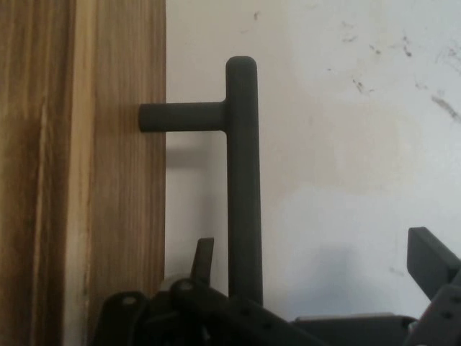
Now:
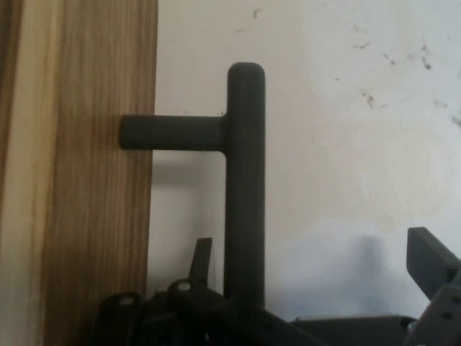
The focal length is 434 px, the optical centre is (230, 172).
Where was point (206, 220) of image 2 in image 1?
[215, 197]
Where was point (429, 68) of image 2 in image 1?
[410, 55]
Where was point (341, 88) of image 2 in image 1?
[332, 76]
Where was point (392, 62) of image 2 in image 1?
[378, 52]
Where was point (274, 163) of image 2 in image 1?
[274, 145]
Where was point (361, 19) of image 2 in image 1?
[348, 15]
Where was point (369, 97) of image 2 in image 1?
[359, 83]
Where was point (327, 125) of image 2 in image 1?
[320, 110]
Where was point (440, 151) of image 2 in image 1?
[423, 129]
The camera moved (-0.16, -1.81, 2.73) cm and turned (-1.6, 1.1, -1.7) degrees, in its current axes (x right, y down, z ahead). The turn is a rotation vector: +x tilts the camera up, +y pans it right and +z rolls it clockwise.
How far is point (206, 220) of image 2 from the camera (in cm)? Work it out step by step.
In image 1: (215, 197)
Lens distortion: small
With the camera's turn undone = (215, 197) rotated by (1.6, -1.1, 1.7) degrees = (206, 184)
Disparity in y = 184 - 220 = -36 px
Pixels from centre = 184 - 172 = 12 px
Depth = (focal length * move down - pixels from centre * move ahead) / disparity = (434 * (-1.81) - 12 * 2.73) / (-36) = (-785.54 - 32.76) / (-36) = -818.3 / (-36) = 22.7 cm
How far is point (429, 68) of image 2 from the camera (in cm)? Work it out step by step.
In image 1: (410, 55)
Lens distortion: small
With the camera's turn undone = (410, 55) rotated by (1.6, -1.1, 1.7) degrees = (405, 48)
Disparity in x = 405 - 429 = -24 px
Pixels from centre = 405 - 230 = 175 px
Depth = (focal length * move right - pixels from centre * move ahead) / disparity = (434 * (-0.16) - 175 * 2.73) / (-24) = (-69.44 - 477.75) / (-24) = -547.19 / (-24) = 22.8 cm
